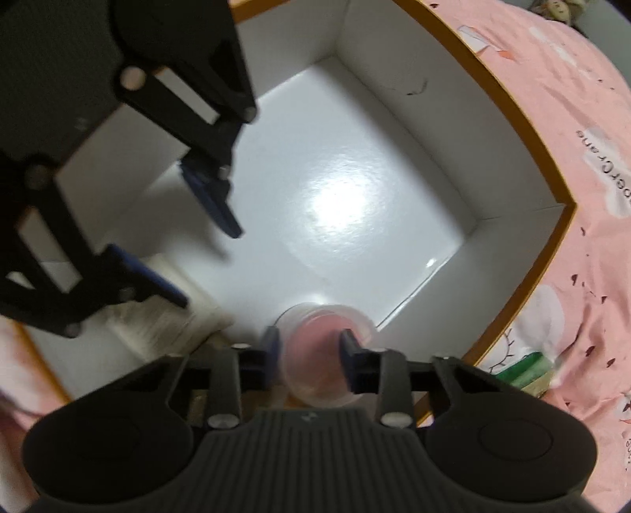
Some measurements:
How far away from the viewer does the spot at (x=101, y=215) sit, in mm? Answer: 176
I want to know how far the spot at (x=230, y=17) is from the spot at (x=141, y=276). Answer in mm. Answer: 105
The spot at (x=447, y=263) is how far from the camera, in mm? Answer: 229
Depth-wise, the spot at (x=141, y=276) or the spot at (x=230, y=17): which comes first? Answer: spot at (x=230, y=17)
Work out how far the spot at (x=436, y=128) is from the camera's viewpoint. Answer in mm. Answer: 200
